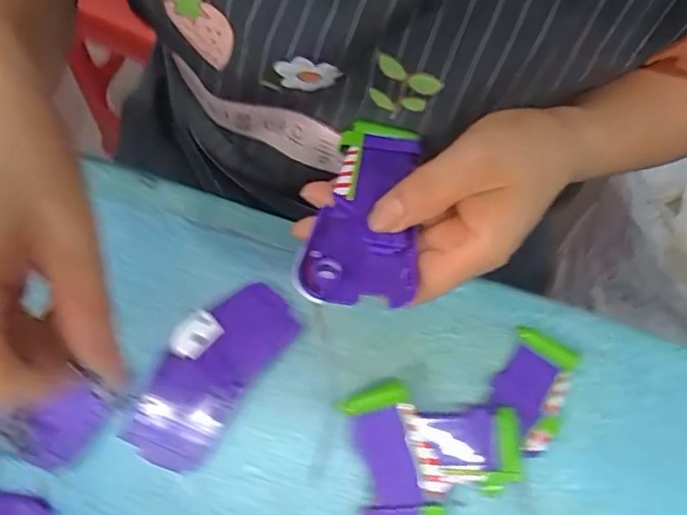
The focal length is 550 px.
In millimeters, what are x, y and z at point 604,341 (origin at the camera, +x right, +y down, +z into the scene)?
(158, 51, 330)

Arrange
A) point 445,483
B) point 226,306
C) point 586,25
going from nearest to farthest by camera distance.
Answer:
point 586,25 < point 445,483 < point 226,306

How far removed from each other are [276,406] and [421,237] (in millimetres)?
131

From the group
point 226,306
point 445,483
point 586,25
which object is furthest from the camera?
point 226,306

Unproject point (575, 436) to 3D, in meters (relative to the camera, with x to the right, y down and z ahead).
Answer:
(0.132, 0.101, 0.311)

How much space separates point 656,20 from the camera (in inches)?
10.13

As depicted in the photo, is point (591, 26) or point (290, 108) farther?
point (290, 108)

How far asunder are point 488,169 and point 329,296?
0.090m

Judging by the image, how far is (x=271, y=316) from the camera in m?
0.329

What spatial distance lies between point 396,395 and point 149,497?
0.142 m

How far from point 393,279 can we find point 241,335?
118 millimetres

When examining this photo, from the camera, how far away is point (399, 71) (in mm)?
283

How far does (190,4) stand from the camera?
27.6cm

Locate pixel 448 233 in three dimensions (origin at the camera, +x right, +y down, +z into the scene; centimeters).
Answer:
(4.8, -1.1, 25.2)

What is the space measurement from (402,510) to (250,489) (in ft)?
0.271

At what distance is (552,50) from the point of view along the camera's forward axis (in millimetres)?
264

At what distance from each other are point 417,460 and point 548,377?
0.295 ft

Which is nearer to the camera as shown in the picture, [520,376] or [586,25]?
[586,25]

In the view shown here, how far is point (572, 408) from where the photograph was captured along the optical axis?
0.313 meters

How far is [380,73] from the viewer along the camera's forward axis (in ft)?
0.950

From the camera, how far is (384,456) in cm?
30.1

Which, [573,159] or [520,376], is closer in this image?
[573,159]

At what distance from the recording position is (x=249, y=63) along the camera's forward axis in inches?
11.39
